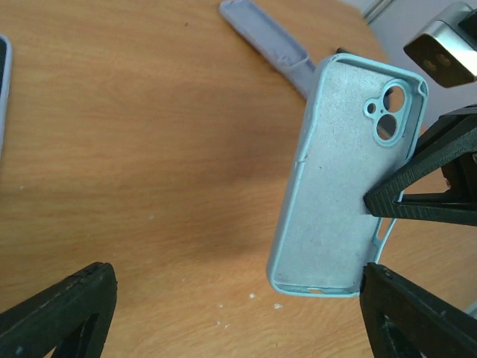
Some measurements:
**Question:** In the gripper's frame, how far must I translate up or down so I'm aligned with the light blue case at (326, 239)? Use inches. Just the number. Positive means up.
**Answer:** -1.9

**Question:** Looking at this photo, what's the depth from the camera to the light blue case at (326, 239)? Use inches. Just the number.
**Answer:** 7.6

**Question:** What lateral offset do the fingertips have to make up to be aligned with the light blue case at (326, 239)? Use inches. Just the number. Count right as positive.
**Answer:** 2.3

